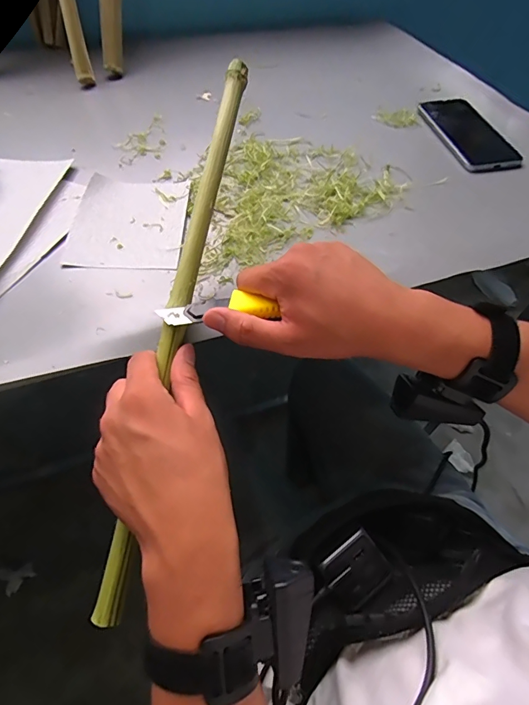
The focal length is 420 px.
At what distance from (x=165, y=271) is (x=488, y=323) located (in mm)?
266

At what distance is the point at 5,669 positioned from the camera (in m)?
0.822

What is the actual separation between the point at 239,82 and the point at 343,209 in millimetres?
155

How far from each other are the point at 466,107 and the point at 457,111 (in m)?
0.015

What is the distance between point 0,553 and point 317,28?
4.103 feet

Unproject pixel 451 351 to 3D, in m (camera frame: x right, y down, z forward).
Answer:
(0.126, -0.001, 0.280)

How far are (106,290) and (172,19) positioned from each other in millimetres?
602

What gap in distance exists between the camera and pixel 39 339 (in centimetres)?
32.6

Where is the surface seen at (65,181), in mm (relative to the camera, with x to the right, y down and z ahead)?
(-220, -189, 458)

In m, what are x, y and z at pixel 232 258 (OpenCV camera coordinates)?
(-0.030, -0.089, 0.391)

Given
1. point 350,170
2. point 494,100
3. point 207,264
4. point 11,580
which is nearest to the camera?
point 207,264

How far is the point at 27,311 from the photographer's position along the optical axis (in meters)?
0.347

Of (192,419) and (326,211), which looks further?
(326,211)

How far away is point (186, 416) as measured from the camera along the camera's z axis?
269 millimetres

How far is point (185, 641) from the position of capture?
8.74 inches

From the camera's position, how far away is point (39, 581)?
2.991ft

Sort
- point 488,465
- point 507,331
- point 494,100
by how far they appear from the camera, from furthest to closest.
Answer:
point 488,465, point 494,100, point 507,331

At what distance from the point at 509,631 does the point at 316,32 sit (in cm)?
86.9

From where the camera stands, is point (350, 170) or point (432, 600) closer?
point (432, 600)

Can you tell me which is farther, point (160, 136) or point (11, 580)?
point (11, 580)

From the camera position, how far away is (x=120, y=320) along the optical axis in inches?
13.32

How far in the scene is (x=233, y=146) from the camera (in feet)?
1.695

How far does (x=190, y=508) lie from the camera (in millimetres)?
237
